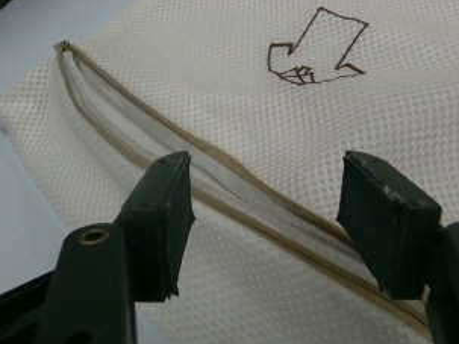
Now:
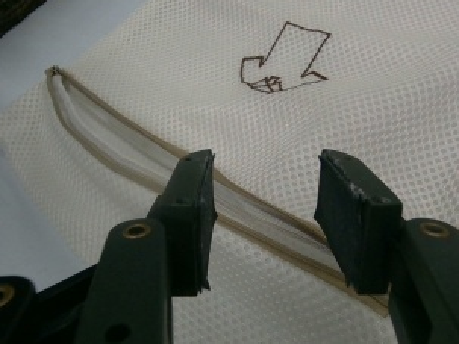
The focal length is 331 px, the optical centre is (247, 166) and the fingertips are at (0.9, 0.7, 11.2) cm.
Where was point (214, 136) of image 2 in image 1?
[239, 128]
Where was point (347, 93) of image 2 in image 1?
[389, 90]
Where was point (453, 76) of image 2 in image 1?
out of view
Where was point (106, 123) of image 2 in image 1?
[121, 107]
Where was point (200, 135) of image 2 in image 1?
[223, 126]
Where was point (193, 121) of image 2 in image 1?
[215, 111]
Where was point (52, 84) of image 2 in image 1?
[62, 61]
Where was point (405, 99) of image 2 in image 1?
[454, 100]
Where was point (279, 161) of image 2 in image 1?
[314, 161]
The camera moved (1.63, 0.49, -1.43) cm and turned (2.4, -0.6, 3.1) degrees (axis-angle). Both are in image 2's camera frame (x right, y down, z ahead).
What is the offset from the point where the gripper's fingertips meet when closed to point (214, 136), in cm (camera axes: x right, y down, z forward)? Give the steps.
In image 1: (239, 128)
Lens distortion: small
Without the rotation = (239, 128) rotated by (-2.4, 0.6, -3.1) degrees = (241, 142)
Disparity in x = 241 - 214 = 27 px
Pixels from centre = 241 - 247 = -6 px
Depth = (focal length · move right - pixels from centre · move ahead) / disparity = (331 · 1.63 - (-6) · (-1.43)) / 27 = (539.53 - 8.58) / 27 = 530.95 / 27 = 19.7 cm
Right of the camera = (x - centre x) · depth / focal length = (214 - 247) · 19.7 / 331 = -2.0 cm
Down from the camera = (y - centre y) · depth / focal length = (136 - 166) · 19.7 / 331 = -1.8 cm
From the fingertips = (right, down, depth) - fingertips = (-2.0, -1.8, 19.7) - (0.9, 0.7, 11.2) = (-2.9, -2.5, 8.5) cm
Between the fingers? no
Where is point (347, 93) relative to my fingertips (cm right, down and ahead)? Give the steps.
In image 1: (389, 90)
Lens distortion: small
Without the rotation = (389, 90) rotated by (-2.4, 0.6, -3.1) degrees = (388, 97)
Disparity in x = 388 - 347 = 41 px
Pixels from centre = 388 - 247 = 141 px
Depth = (focal length · move right - pixels from centre · move ahead) / disparity = (331 · 1.63 - 141 · (-1.43)) / 41 = (539.53 - (-201.63)) / 41 = 741.16 / 41 = 18.1 cm
Right of the camera = (x - centre x) · depth / focal length = (347 - 247) · 18.1 / 331 = 5.5 cm
Down from the camera = (y - centre y) · depth / focal length = (93 - 166) · 18.1 / 331 = -4.0 cm
From the fingertips = (right, down, depth) - fingertips = (5.5, -4.0, 18.1) - (0.9, 0.7, 11.2) = (4.6, -4.7, 6.9) cm
Between the fingers? no
